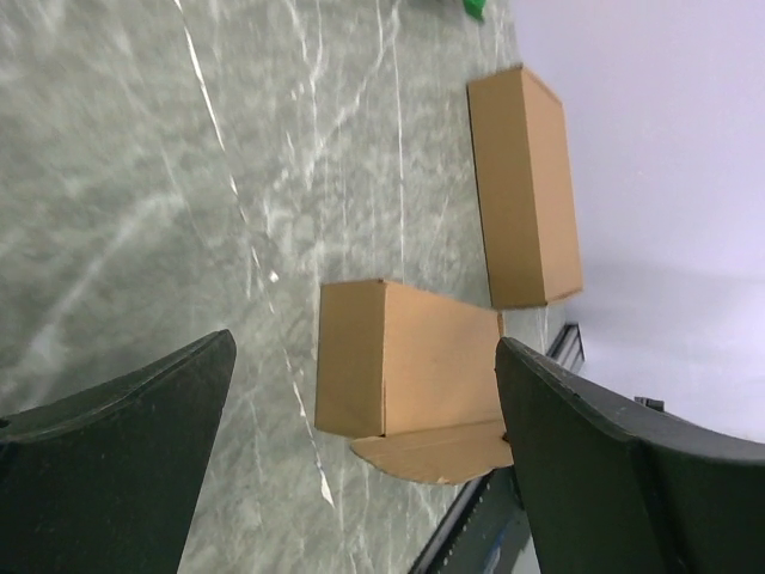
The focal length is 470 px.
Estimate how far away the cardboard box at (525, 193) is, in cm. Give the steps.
Physical span: about 25.7 cm
Edges: (511, 68), (538, 305)
Apparent span = sqrt((538 - 511)^2 + (305 - 68)^2) = 239 px
Depth = focal length * physical span / apparent span = 470 * 25.7 / 239 = 50.5 cm
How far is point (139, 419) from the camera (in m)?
0.09
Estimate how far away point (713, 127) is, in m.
0.64
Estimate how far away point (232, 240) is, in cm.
25.6
